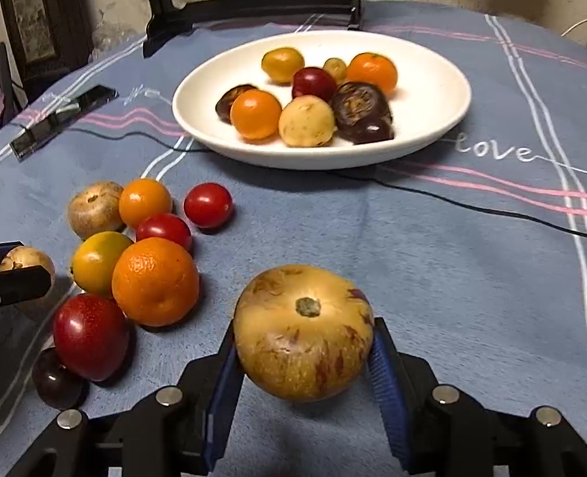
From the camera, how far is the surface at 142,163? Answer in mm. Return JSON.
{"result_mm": 271}

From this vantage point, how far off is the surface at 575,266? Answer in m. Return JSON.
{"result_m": 0.159}

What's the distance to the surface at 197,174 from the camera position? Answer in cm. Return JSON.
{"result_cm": 25.5}

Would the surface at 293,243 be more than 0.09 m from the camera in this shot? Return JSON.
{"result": true}

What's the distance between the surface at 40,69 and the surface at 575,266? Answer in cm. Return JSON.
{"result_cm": 204.4}

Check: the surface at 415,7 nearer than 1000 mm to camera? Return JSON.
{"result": true}

